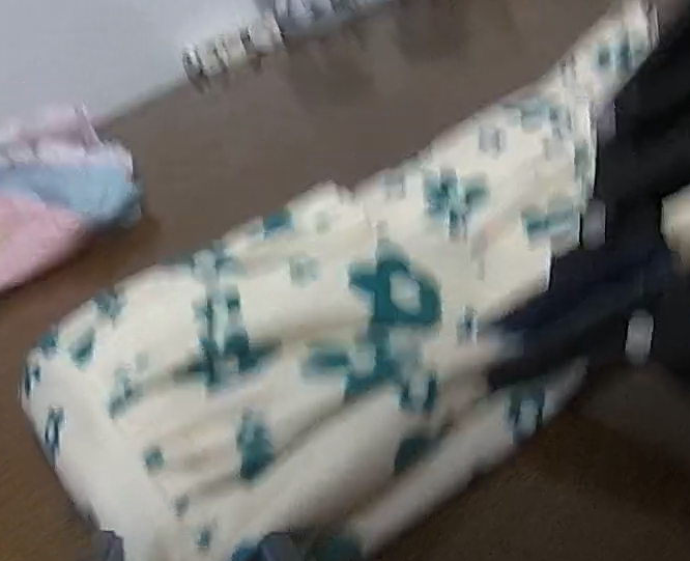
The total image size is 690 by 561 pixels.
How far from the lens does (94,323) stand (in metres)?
0.229

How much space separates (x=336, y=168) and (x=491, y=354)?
0.769 ft

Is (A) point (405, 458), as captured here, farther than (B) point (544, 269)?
No

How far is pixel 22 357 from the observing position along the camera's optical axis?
33.0 cm

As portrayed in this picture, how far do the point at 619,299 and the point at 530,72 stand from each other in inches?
13.02

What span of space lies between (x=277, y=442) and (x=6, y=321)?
0.247 metres

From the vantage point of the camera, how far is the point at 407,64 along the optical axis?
1.888ft

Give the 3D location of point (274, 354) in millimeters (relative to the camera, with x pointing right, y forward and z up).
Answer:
(-19, 203, -19)

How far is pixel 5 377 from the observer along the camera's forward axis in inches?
12.53

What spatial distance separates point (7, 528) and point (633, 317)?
0.198 m

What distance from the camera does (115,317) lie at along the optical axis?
22.6 cm

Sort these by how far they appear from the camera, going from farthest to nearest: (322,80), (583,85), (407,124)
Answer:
(322,80)
(407,124)
(583,85)

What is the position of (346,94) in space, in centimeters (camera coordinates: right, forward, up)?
(0.4, 54.8, 13.3)

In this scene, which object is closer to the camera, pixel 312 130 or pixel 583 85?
pixel 583 85

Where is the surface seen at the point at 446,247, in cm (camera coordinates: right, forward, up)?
(3.3, 24.9, 1.1)

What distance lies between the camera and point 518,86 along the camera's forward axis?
1.507ft

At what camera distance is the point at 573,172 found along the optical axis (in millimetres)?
313

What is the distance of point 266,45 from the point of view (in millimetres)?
810

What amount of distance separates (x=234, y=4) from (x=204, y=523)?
763mm

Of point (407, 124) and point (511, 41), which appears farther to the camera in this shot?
point (511, 41)

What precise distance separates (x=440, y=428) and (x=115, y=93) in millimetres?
684

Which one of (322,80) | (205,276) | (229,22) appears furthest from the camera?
(229,22)

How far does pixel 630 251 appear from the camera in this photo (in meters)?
0.183
